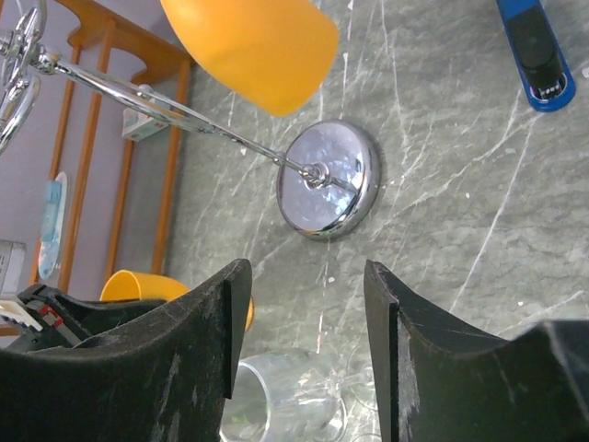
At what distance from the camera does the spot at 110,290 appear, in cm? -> In this image, the depth of the spot at 110,290 is roughly 45.7 cm.
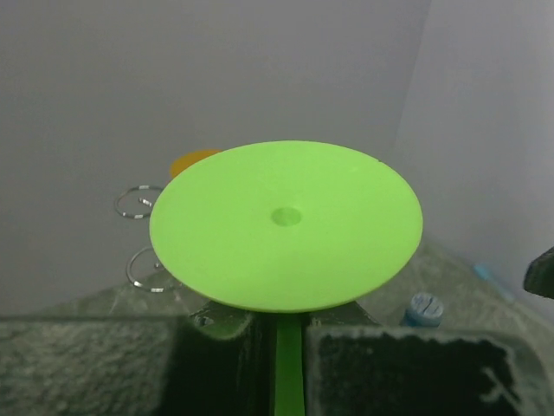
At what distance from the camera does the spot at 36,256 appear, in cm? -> In this image, the depth of the spot at 36,256 is roughly 63.9 cm.
